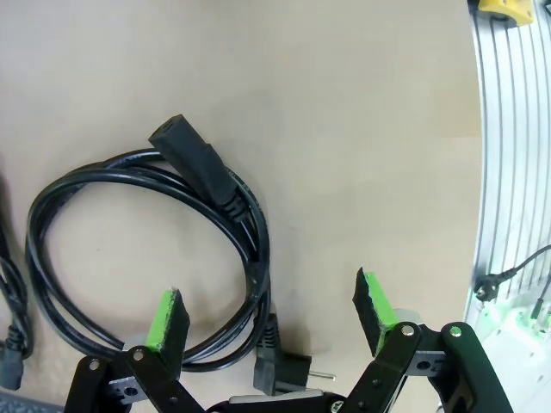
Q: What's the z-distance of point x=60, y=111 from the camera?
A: 5.7 in
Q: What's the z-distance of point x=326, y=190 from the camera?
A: 6.8 in
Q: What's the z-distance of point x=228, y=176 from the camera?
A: 5.8 in
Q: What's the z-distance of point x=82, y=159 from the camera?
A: 6.1 in
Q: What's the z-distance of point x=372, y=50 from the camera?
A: 6.1 in
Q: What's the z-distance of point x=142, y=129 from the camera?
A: 6.1 in
